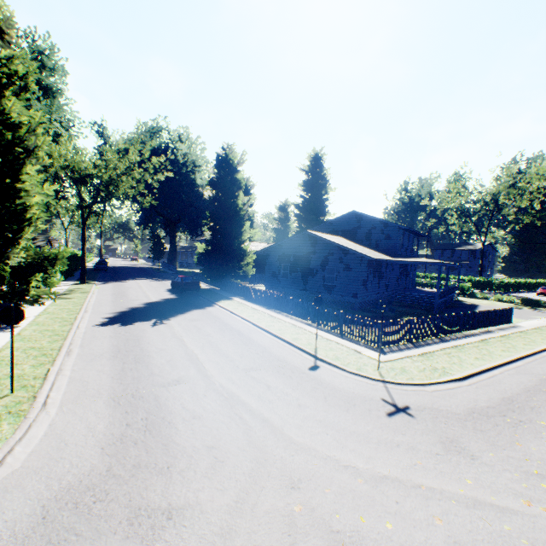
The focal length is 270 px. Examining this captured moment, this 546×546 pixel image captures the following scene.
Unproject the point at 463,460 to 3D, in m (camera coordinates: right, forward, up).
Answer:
(3.99, 5.72, -3.92)

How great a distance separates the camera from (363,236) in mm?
32375

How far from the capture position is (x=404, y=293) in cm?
2902

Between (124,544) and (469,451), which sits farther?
(469,451)

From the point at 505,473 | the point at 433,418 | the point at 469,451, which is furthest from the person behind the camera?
the point at 433,418

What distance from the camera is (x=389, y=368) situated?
33.9 ft

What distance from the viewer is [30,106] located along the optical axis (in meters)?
28.1

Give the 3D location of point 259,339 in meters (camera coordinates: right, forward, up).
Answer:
(-0.65, 13.34, -3.27)

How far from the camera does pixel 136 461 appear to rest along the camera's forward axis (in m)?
5.22

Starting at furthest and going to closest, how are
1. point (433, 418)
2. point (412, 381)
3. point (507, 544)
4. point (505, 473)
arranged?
point (412, 381) > point (433, 418) > point (505, 473) > point (507, 544)

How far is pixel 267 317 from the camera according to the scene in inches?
701

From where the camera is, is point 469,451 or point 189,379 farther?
point 189,379

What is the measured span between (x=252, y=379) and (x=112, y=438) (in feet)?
13.9

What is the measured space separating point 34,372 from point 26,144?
12546 millimetres

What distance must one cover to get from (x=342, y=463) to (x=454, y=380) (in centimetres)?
662

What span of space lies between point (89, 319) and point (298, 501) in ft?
50.5

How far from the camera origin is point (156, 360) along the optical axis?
33.2ft

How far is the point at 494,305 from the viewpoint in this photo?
30391 millimetres

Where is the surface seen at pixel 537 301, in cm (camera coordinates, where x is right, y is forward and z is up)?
(3047, 3141, -329)

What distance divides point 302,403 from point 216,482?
131 inches

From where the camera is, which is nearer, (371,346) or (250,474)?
(250,474)

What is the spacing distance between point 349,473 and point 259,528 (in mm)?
1998

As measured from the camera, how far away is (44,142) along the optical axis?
13.8 m
